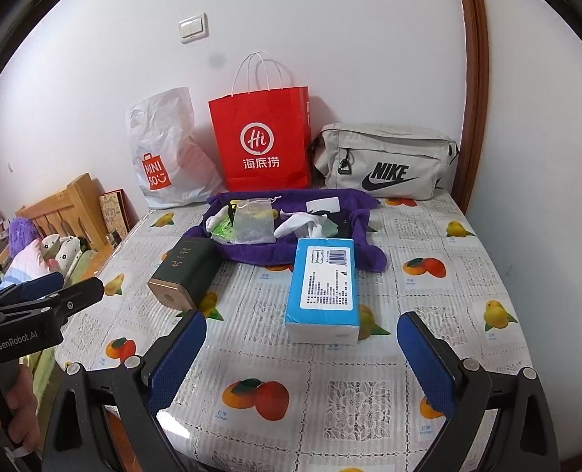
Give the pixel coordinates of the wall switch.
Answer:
(194, 28)

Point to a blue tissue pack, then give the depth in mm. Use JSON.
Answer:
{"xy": [324, 288], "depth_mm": 300}

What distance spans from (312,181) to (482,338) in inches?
21.89

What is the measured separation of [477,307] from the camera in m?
0.293

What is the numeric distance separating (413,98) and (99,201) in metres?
1.264

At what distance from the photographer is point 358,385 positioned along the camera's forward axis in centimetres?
24.4

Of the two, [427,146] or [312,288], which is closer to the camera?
[312,288]

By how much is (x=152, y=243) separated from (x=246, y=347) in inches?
14.93

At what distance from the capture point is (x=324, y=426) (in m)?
0.208

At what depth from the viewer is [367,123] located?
0.605 m

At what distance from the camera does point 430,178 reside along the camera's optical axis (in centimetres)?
52.0

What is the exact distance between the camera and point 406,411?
20.4cm

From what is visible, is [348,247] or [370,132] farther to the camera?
[370,132]

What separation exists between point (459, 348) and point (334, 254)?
238 millimetres

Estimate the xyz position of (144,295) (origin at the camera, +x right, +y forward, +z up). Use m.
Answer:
(-0.283, 0.389, -0.112)

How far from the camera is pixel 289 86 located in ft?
1.871

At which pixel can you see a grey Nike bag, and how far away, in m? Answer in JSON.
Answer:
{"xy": [383, 164], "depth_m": 0.522}

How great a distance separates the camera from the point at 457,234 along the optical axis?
442 millimetres

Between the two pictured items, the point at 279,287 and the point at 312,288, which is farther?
the point at 279,287

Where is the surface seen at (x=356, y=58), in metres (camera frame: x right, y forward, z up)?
(0.167, 0.496, 0.481)
